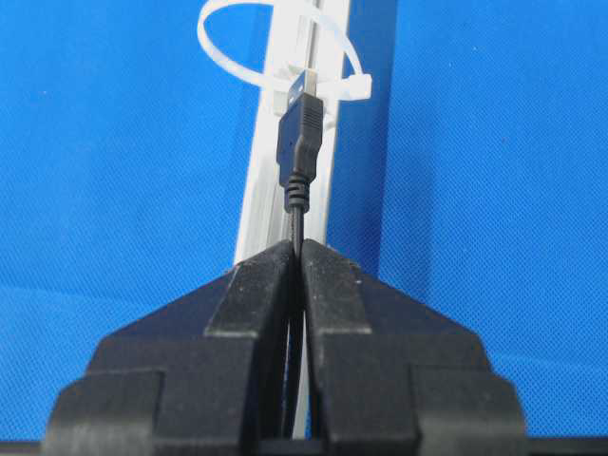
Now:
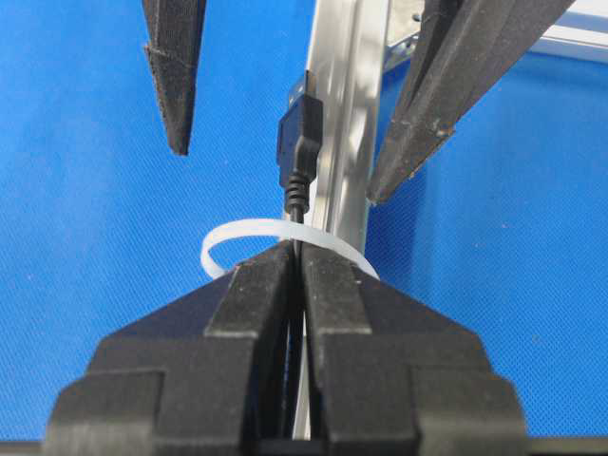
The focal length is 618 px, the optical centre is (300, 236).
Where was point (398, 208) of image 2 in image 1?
[376, 37]
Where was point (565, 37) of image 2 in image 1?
out of view
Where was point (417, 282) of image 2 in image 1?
[393, 97]
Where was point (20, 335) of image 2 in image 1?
[40, 144]
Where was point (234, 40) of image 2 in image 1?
out of view
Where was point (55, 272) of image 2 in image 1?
[68, 92]
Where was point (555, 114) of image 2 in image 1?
out of view
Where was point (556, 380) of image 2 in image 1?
[515, 174]
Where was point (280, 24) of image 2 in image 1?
out of view
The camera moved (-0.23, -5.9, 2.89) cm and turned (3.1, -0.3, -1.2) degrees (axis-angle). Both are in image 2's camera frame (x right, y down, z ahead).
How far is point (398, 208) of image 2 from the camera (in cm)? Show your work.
Match in image 1: (376, 37)
Lens distortion: small
With the camera's turn undone = (376, 37) rotated by (-3.1, 0.3, 1.2) degrees = (382, 75)
Parallax in y = 75 - 208 = -133 px
Pixels from centre = 75 - 236 = -161 px
Depth = (focal length · move down - pixels from centre · move ahead) / parallax = (618 · (-5.9) - (-161) · 2.89) / (-133) = (-3646.2 - (-465.29)) / (-133) = -3180.91 / (-133) = 23.9 cm
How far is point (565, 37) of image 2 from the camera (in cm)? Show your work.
Match in image 1: out of view, so can't triangulate
Depth by eye ≈ 26.0 cm
